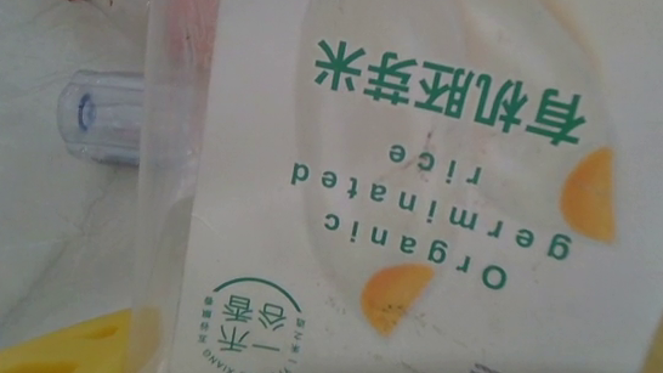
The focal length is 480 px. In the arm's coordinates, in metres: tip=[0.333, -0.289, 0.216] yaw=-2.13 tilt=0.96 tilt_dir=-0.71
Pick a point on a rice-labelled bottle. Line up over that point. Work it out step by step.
Rice-labelled bottle: at (445, 176)
Going straight down, the gripper lands at: (368, 333)
Gap right in the image: about 0.000 m
Gap up in the image: about 0.012 m
Image right, in the arm's axes = (cos(yaw), sin(yaw)) = (cos(-2.13), sin(-2.13)) = (-0.531, -0.848)
Image up, in the arm's axes = (-sin(yaw), cos(yaw)) = (0.848, -0.531)
Move = gap right * image right + gap up * image up = 0.000 * (-0.531, -0.848) + 0.012 * (0.848, -0.531) = (0.010, -0.006) m
New position = tip + move = (0.333, -0.289) + (0.010, -0.006) = (0.343, -0.295) m
Length of the move = sqrt(0.010^2 + (-0.006)^2) = 0.012 m
Lined up already (within 0.02 m)? 0.012 < 0.02, so yes
